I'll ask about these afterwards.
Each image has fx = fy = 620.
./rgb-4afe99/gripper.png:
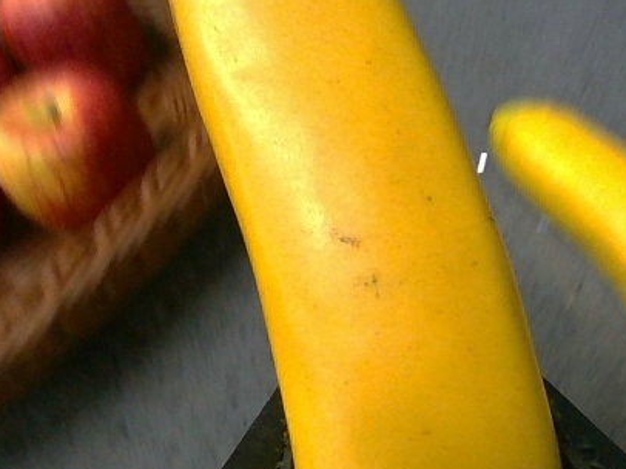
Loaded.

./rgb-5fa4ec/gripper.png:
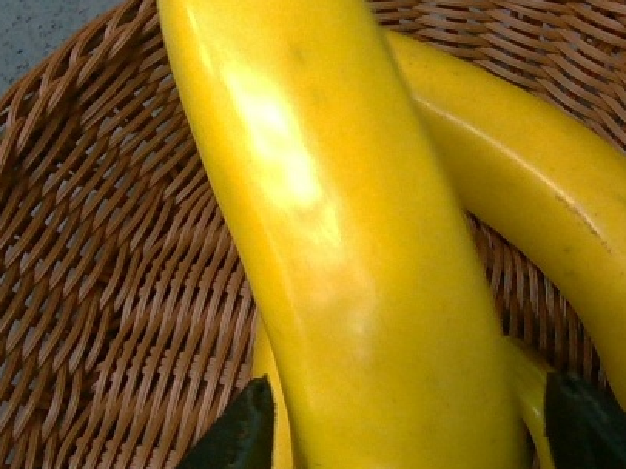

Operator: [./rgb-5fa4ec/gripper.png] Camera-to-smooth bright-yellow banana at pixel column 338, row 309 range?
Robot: 9.0cm
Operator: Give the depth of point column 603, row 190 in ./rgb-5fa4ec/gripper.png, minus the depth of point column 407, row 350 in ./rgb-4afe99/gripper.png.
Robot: 10.7cm
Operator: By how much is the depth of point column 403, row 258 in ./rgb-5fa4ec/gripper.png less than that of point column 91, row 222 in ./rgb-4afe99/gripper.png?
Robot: 20.1cm
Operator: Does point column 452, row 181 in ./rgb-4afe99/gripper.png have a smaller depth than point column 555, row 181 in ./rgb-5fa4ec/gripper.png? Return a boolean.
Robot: True
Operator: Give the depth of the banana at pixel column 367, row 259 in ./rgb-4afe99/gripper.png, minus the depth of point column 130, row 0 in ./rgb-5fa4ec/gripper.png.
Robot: -13.4cm
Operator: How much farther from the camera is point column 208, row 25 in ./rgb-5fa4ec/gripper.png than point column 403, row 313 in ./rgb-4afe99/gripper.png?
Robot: 2.8cm
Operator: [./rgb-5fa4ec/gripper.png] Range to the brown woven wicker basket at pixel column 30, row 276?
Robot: 19.6cm
